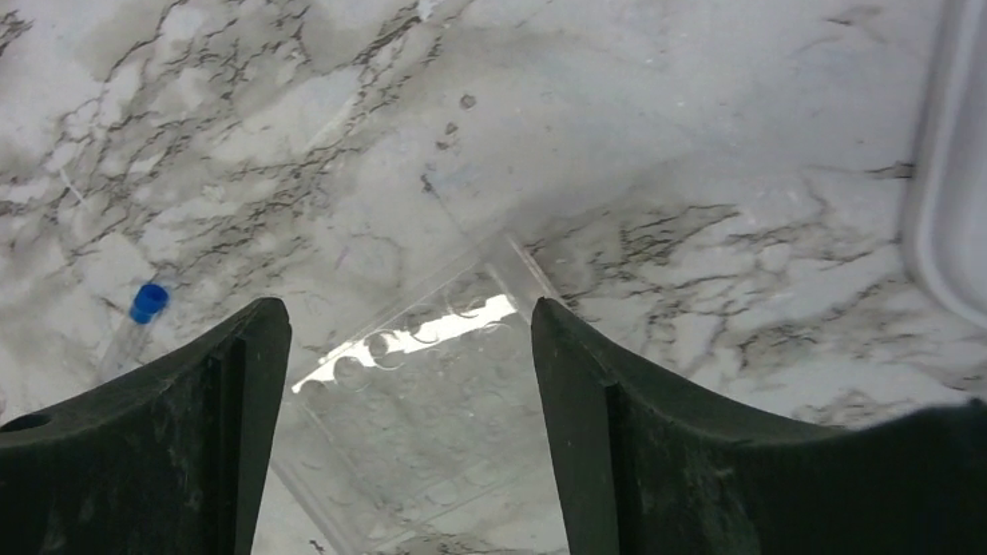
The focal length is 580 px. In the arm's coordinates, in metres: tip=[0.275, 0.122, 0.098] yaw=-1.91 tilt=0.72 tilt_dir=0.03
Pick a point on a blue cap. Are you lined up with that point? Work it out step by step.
Blue cap: pixel (151, 300)
Going straight down, the gripper lands at: (481, 243)
Error right in the image ~ -0.153 m
Error up in the image ~ -0.034 m
Image right, in the arm's axes = (cos(yaw), sin(yaw)) = (cos(-1.91), sin(-1.91)) = (-0.333, -0.943)
Image up, in the arm's axes = (-sin(yaw), cos(yaw)) = (0.943, -0.333)
Move = error right * image right + error up * image up = -0.153 * (-0.333, -0.943) + (-0.034) * (0.943, -0.333) = (0.019, 0.156) m
New position = tip + move = (0.275, 0.122) + (0.019, 0.156) = (0.294, 0.278) m
Length of the move = sqrt(0.019**2 + 0.156**2) = 0.157 m
Lined up (within 0.02 m)? 0.157 >= 0.02, so no
